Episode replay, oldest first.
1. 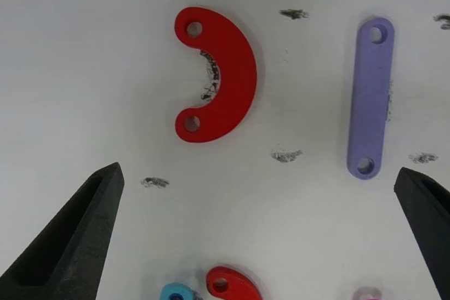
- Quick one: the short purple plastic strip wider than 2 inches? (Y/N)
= N
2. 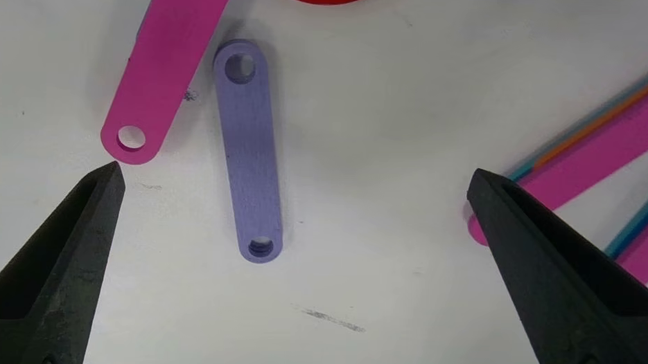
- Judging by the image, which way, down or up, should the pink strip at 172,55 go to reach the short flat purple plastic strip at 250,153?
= down
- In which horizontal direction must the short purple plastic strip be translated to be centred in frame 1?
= left
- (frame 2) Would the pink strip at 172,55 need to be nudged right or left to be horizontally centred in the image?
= right
